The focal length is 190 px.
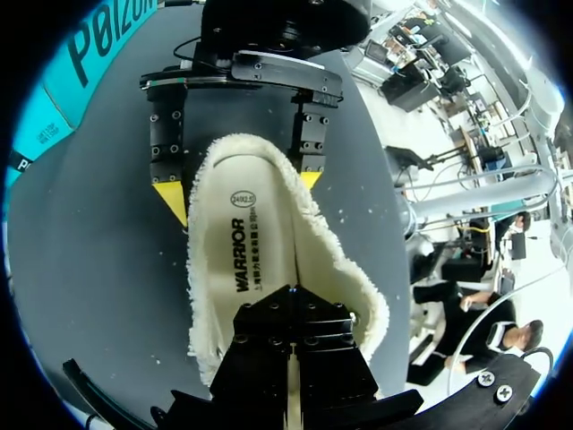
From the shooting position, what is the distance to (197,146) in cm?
14.6

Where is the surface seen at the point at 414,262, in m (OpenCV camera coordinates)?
(0.669, 0.233, 0.851)

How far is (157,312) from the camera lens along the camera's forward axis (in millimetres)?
113

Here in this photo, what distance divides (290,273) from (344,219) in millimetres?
101

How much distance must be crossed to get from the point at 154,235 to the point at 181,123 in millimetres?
90

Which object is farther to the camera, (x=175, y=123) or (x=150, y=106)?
(x=150, y=106)

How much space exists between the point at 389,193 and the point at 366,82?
1910 mm

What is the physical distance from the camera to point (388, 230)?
0.750 feet

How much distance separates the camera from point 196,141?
0.146m

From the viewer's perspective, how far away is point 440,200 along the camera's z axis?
69.3cm

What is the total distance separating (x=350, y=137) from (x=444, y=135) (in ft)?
12.509

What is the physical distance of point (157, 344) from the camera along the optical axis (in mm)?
106

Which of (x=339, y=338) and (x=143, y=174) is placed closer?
(x=339, y=338)

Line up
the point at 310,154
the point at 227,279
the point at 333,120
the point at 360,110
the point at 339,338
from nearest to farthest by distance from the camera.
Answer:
the point at 339,338 < the point at 227,279 < the point at 310,154 < the point at 333,120 < the point at 360,110

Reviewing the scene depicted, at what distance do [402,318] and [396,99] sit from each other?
2.113m

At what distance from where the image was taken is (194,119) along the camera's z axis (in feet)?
0.480

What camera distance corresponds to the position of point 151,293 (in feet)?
0.375

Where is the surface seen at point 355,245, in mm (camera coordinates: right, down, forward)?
(71, 28, 201)

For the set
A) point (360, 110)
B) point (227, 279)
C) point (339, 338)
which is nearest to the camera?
point (339, 338)

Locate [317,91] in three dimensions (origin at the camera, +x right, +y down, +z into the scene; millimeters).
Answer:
(17, -85, 104)

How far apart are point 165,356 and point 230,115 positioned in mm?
239

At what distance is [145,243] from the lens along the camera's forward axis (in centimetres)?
11.9
